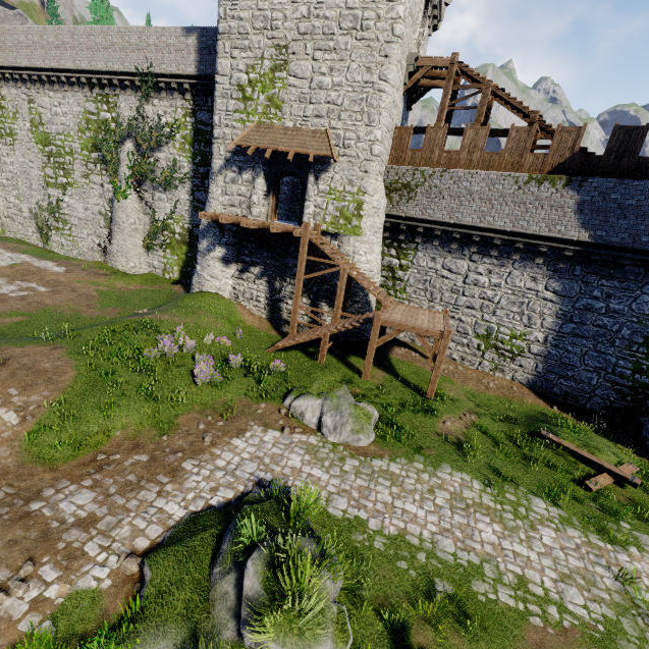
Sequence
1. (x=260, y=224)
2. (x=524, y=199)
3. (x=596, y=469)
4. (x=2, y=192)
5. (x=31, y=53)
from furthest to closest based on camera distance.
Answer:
(x=2, y=192), (x=31, y=53), (x=260, y=224), (x=524, y=199), (x=596, y=469)

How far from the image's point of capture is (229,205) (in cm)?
1953

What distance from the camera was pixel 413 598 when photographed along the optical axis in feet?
22.2

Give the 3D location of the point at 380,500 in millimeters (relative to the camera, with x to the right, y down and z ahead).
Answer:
(1556, 4908, 9063)

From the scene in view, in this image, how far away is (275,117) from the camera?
17439 mm

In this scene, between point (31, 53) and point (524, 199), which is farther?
point (31, 53)

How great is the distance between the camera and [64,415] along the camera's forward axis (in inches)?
376

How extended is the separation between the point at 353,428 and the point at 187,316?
1080 centimetres

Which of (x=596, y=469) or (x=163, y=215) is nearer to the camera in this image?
(x=596, y=469)

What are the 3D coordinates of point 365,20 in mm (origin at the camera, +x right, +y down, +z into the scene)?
(1881, -14042, 15118)

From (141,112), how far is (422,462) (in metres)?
28.3

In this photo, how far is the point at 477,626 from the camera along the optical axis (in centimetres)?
647

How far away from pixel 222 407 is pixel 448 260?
13.9 m

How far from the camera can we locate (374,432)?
37.0 ft

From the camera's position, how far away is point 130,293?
74.1 feet

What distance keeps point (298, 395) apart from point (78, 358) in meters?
8.15

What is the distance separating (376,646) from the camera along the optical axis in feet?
19.4

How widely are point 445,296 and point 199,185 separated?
60.4 ft

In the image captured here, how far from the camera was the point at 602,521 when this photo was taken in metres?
9.62

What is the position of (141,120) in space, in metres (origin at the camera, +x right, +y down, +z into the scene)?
(-13.12, -14.56, 23.32)

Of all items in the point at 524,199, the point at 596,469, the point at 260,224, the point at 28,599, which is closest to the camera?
the point at 28,599

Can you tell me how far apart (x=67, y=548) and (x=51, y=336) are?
10204mm
